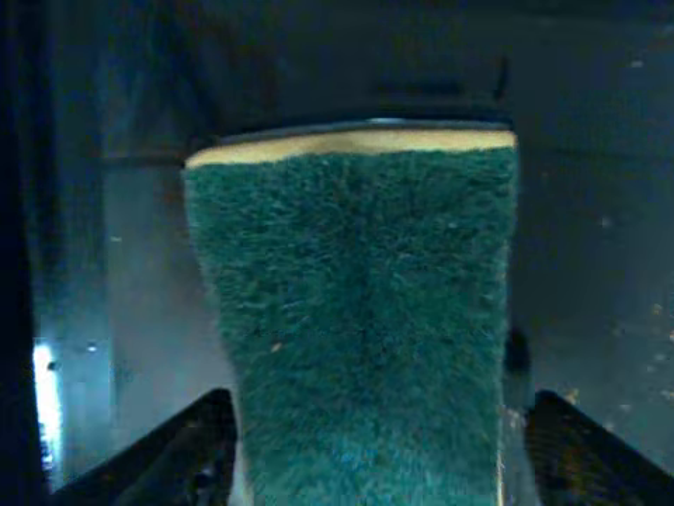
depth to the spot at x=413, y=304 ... 7.9 centimetres.
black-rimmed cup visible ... No.
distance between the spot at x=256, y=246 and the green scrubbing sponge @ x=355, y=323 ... 2.2 centimetres.
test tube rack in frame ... No.
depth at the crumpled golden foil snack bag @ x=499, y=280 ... Not found.
